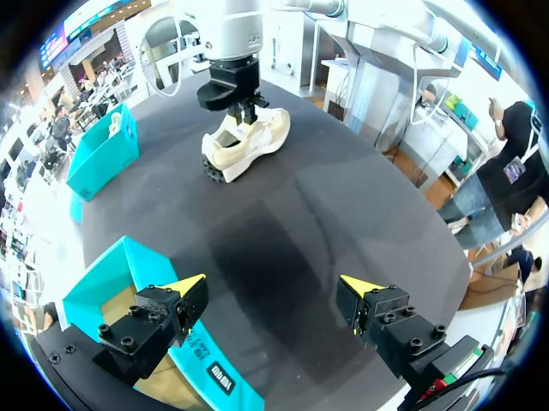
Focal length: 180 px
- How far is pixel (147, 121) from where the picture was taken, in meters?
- It's roughly 0.612 meters from the lens.
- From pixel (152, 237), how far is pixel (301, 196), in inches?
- Somewhere around 14.4 inches.
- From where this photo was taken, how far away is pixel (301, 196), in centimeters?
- 40.5 centimeters from the camera.
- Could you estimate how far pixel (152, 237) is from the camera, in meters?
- I'd estimate 0.360 meters.
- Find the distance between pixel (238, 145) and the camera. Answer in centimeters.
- Somewhere near 37.9 centimeters.
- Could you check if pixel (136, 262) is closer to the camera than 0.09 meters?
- No.
